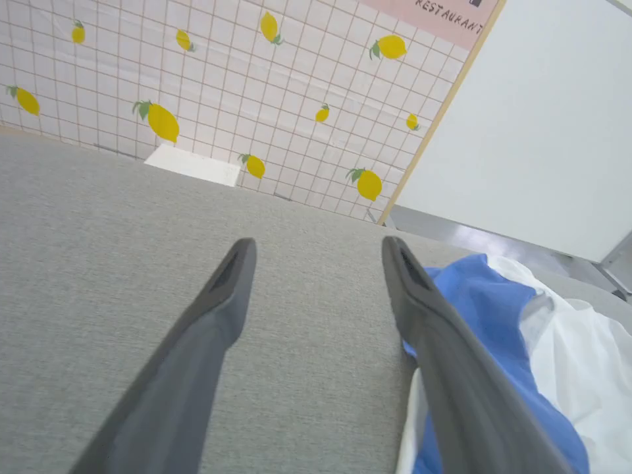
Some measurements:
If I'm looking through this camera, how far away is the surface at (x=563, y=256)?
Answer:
61.6 in from the camera.
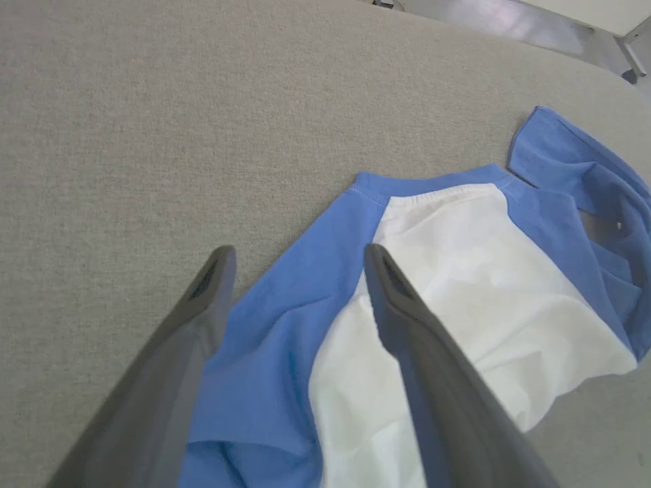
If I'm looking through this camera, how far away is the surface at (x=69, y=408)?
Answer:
6.2 in from the camera.
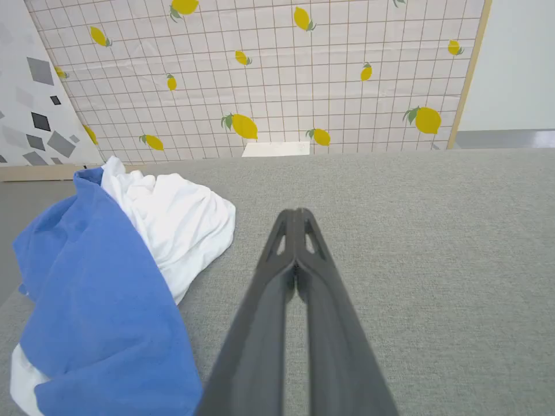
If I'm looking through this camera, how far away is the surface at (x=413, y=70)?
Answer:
30.1 in from the camera.
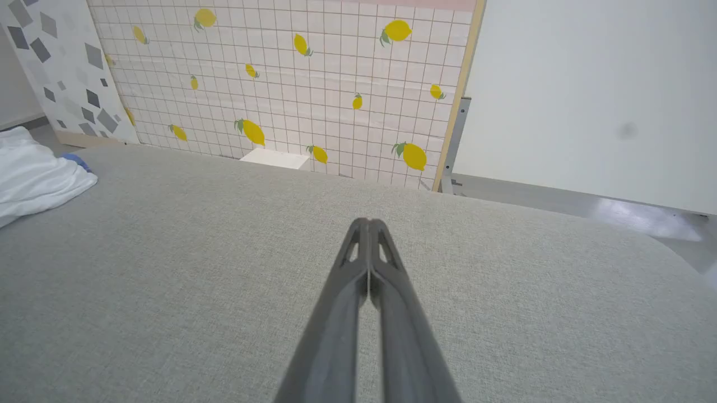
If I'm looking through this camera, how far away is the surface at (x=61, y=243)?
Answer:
11.4 in from the camera.
